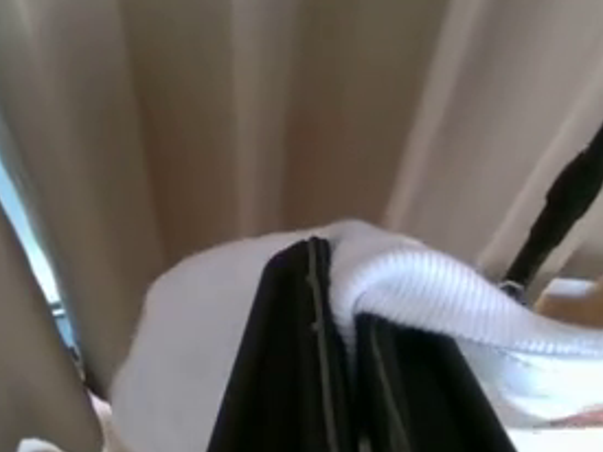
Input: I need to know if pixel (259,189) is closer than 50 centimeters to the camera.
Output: No
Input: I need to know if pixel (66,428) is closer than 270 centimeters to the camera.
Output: Yes
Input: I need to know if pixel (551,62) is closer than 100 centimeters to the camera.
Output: Yes
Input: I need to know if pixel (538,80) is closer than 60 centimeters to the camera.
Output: No
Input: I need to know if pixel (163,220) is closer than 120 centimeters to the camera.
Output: Yes
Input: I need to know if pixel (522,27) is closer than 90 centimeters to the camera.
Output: Yes
